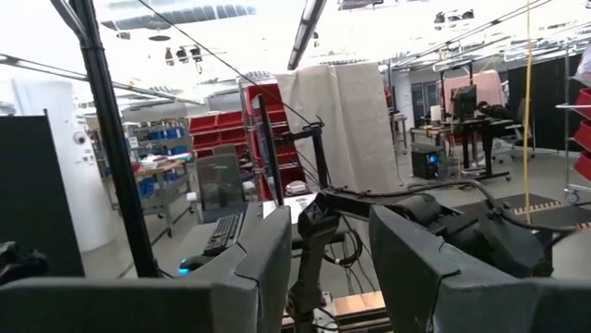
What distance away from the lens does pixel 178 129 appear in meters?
5.334

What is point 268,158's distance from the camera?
1.058m

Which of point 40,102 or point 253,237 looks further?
point 40,102

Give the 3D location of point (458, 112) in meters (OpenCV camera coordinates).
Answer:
(2.575, -0.931, 4.816)

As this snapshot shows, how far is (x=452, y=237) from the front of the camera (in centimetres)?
35.6

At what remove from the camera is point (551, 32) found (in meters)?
4.674

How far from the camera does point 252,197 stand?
3.541 metres

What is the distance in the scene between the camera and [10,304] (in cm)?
3.5

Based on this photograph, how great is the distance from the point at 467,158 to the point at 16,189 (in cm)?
564.1

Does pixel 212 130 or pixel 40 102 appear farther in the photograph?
pixel 212 130

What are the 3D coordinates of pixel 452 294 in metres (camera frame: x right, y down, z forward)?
(0.028, 0.023, 0.055)

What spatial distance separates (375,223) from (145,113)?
591.8 centimetres

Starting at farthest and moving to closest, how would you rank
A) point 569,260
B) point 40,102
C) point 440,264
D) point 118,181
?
point 40,102 > point 569,260 > point 118,181 > point 440,264

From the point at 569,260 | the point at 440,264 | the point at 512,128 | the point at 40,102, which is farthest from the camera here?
the point at 512,128

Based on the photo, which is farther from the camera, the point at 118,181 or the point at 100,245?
the point at 100,245

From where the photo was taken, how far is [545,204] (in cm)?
354.6

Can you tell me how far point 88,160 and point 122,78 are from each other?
167.9 cm

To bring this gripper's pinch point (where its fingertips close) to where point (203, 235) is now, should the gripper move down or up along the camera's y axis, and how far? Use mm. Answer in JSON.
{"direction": "down", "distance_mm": 296}

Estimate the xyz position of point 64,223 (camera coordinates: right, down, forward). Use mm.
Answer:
(-2078, 471, 2604)

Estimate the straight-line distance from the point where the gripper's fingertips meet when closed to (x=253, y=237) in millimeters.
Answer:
38

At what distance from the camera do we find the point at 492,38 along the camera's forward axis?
204.22 inches

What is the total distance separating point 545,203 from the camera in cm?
360.0

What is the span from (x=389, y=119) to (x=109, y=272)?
3.309 m

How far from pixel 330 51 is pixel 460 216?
200.68 inches

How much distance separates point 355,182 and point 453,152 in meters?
3.447

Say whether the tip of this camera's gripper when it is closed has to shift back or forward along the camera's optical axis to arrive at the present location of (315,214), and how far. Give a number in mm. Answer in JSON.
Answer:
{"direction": "forward", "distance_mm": 480}

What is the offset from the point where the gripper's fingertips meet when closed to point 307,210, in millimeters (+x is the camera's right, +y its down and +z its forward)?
(6, 62, 489)
